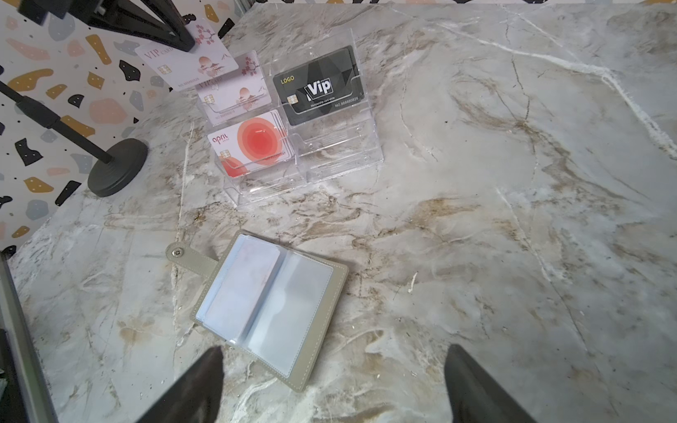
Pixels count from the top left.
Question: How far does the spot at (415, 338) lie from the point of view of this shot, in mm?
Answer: 230 mm

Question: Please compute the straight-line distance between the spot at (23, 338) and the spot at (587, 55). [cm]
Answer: 76.8 cm

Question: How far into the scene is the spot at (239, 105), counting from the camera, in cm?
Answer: 32.5 cm

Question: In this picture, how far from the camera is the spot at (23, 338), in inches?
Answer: 14.5 in

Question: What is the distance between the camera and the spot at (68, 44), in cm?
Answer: 48.8 cm

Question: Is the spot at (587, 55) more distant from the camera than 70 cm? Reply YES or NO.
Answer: NO

